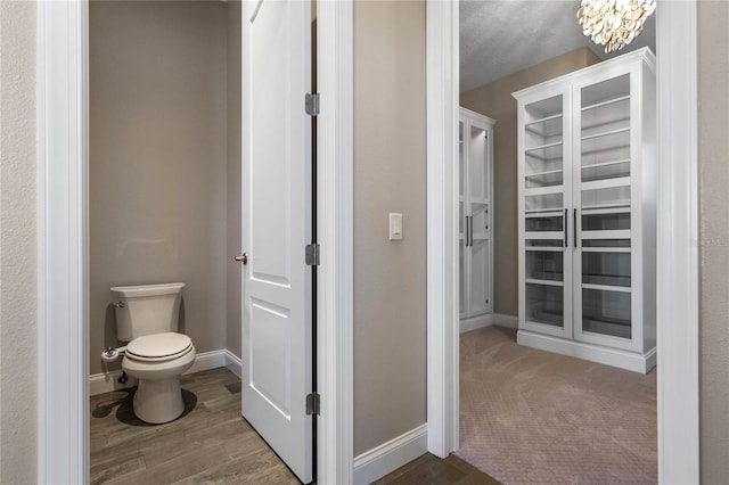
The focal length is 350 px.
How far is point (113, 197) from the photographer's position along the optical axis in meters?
2.36

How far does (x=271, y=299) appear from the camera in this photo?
1677 mm

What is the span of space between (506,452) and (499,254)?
2.79m

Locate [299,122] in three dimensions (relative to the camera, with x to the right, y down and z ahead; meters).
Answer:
(-0.27, -0.50, 1.47)

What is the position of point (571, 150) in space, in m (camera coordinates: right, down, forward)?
(1.83, -0.81, 3.13)

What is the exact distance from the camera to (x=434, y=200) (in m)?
1.67

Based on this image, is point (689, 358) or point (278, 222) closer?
point (689, 358)

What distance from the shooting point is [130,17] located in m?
2.39

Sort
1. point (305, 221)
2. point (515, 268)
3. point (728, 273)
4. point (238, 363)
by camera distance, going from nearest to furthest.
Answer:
point (728, 273) < point (305, 221) < point (238, 363) < point (515, 268)

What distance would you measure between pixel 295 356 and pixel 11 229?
99 centimetres

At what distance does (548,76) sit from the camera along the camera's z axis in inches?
146

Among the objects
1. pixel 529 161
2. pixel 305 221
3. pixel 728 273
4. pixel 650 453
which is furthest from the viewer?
pixel 529 161

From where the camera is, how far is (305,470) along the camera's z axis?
143cm

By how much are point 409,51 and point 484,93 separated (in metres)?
3.10

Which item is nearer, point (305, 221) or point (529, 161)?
point (305, 221)

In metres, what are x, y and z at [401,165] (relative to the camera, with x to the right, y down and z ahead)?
(0.17, -0.35, 1.60)

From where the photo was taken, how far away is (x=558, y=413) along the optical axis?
2.10 meters

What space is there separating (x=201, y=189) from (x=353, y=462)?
219cm

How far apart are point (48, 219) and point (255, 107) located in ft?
4.15

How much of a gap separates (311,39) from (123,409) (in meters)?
2.31

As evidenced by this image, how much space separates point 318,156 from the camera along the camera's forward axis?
143 centimetres

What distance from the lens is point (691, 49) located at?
85 cm
